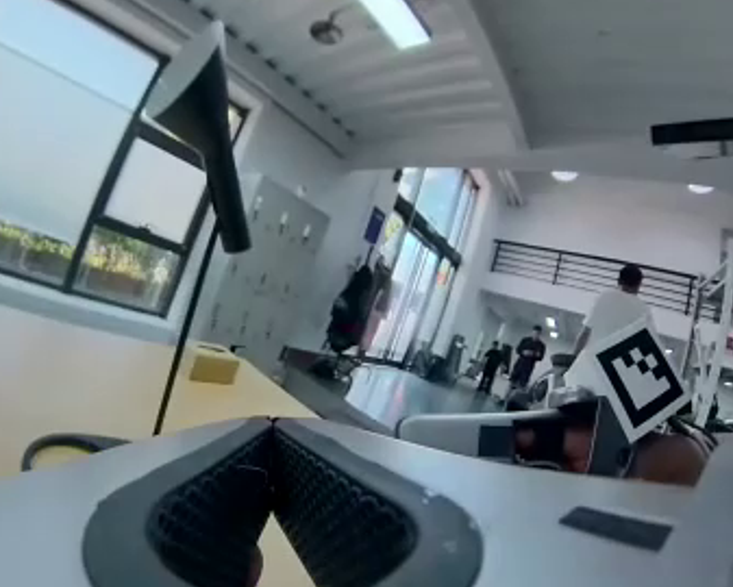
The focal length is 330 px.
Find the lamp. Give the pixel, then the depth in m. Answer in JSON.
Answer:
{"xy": [209, 131], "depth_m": 0.341}

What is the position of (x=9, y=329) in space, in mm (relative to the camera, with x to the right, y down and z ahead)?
(-828, 115, 487)

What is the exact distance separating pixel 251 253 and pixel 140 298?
1.180m

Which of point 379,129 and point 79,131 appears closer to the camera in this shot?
point 79,131

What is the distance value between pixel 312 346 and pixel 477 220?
4326mm

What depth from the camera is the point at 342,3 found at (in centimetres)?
166.3

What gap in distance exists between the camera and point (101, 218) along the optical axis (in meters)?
1.989

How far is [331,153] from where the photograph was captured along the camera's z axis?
3464 mm

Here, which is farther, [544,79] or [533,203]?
[533,203]

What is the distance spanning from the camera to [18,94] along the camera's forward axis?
3.991 feet

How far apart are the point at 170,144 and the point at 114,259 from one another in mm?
1144

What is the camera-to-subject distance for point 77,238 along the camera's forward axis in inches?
74.16

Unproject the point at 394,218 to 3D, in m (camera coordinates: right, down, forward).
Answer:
(0.456, -1.142, 5.071)

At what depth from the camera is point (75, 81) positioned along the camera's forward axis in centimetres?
152.2

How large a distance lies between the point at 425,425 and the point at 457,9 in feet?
6.385

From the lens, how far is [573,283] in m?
6.469

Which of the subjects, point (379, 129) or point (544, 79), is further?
point (379, 129)

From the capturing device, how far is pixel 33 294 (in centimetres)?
153.6
